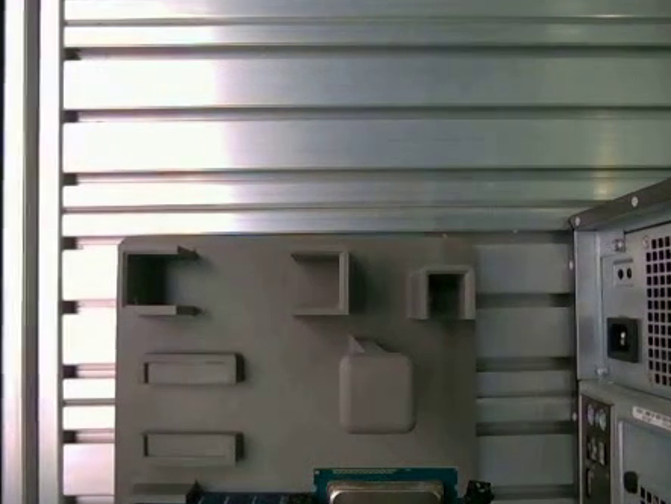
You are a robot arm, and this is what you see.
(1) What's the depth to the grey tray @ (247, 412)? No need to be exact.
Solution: Measured from the camera, the grey tray @ (247, 412) is 0.36 m away.
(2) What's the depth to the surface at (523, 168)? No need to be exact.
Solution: Measured from the camera, the surface at (523, 168) is 0.38 m away.
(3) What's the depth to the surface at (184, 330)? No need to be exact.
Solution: Measured from the camera, the surface at (184, 330) is 0.37 m away.
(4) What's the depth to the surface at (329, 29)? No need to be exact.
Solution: Measured from the camera, the surface at (329, 29) is 0.39 m away.
